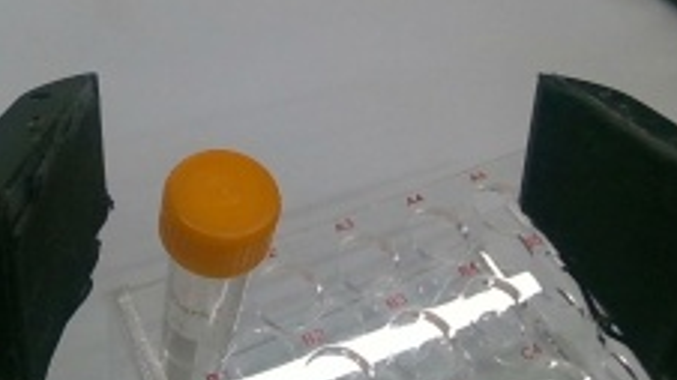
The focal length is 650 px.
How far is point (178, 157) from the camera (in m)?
0.275
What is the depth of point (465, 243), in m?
0.179
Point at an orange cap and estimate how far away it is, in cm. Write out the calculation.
Position in the image: (220, 204)
Opposite edges: (204, 272), (234, 153)
Span in the image = √((234 - 204)² + (272 - 153)²) = 123 px
True span ≈ 2.2 cm
Distance from the camera = focal length × true span / span in the image = 650 × 2.2 / 123 = 11.6 cm
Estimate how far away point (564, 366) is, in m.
0.158
